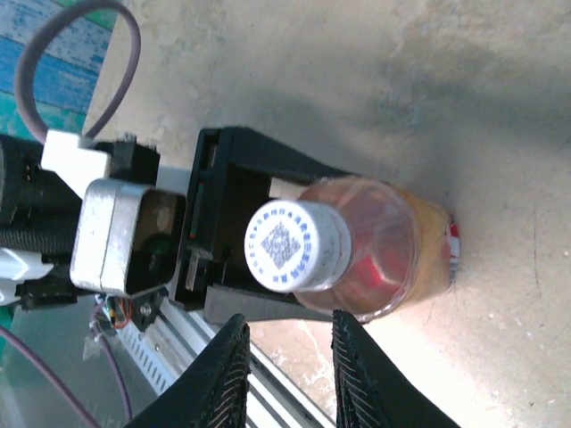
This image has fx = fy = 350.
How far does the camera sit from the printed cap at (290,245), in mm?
109
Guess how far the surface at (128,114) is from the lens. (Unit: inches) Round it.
21
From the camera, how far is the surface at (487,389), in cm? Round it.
23
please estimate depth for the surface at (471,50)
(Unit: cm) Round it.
26
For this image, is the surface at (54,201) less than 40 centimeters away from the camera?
yes
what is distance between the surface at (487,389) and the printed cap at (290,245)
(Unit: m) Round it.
0.21
